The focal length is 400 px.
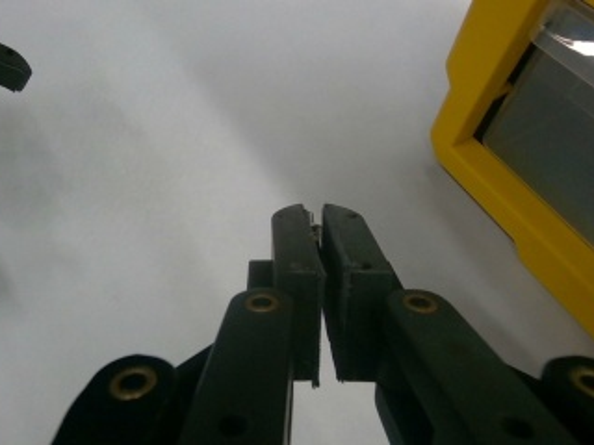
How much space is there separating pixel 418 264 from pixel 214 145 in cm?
13.4

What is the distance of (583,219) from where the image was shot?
18.5 centimetres

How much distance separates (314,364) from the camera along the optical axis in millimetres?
83

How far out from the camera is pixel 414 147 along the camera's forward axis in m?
0.242

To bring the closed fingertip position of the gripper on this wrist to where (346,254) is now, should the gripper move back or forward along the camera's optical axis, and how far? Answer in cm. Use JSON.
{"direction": "back", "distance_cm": 2.8}

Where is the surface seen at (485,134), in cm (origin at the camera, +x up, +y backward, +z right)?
(4.5, -20.9, 9.5)

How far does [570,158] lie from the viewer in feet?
0.582

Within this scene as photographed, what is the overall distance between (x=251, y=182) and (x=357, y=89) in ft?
0.319

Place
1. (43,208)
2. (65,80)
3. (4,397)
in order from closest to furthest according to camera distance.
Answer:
1. (4,397)
2. (43,208)
3. (65,80)

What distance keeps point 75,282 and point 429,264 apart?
7.07 inches

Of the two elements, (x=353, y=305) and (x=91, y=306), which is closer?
(x=353, y=305)

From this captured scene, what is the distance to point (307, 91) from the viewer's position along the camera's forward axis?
262 mm

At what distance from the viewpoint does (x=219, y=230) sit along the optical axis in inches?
8.40

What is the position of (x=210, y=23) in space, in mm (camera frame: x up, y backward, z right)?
(146, -291, -63)

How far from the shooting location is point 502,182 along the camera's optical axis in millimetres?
203

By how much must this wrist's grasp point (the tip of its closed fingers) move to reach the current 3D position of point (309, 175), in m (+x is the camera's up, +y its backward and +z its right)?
(0.033, -0.119, 0.004)

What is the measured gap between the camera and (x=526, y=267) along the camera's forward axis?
20.7 centimetres

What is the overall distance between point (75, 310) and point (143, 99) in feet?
0.457

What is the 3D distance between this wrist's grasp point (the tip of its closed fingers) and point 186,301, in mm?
105

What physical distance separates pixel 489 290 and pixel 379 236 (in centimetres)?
5.8

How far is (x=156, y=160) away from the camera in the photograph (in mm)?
234

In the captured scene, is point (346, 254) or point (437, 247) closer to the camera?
point (346, 254)

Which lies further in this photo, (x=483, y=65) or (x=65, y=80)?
(x=65, y=80)

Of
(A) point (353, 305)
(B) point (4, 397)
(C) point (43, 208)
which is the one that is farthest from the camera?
(C) point (43, 208)

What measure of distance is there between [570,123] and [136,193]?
211 mm

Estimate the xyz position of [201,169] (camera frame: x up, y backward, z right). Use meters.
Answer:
(0.031, -0.232, -0.056)

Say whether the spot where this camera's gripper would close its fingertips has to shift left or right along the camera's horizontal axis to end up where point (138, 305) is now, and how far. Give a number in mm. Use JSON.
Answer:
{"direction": "left", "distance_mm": 81}
